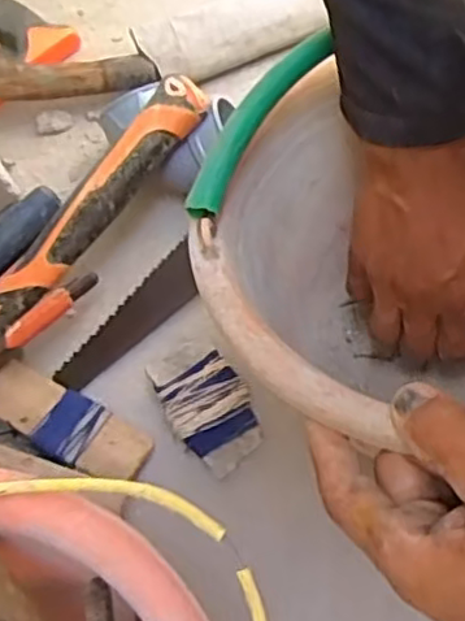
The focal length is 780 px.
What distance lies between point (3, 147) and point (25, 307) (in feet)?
0.523

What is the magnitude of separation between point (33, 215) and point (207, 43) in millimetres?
184

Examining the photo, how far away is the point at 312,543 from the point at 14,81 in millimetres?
392

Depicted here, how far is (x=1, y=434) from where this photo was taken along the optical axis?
21.94 inches

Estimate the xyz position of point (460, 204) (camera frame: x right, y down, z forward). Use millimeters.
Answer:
(124, -58, 412)

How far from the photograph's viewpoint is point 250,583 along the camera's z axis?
13.26 inches

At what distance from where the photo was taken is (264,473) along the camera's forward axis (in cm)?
52.9

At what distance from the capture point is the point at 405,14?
0.338m

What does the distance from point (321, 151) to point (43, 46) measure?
27.7cm

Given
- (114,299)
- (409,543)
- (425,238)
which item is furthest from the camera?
(114,299)

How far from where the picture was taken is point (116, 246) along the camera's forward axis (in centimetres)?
58.5

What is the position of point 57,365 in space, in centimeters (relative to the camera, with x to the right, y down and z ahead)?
(-12.0, 3.7, 57.1)

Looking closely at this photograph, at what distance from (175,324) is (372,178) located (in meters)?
0.200

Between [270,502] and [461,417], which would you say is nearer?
[461,417]

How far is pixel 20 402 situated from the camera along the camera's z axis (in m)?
0.542

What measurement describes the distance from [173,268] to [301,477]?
174 mm

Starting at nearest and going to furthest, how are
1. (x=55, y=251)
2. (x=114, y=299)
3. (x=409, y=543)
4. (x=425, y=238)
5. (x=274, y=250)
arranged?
(x=409, y=543) < (x=425, y=238) < (x=274, y=250) < (x=55, y=251) < (x=114, y=299)

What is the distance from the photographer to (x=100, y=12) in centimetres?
64.7

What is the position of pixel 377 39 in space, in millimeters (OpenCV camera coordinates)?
(67, -126, 349)

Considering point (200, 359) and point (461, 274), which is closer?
point (461, 274)

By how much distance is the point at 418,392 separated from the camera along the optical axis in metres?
0.318

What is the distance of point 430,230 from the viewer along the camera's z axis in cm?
42.3

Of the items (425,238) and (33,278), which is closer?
(425,238)
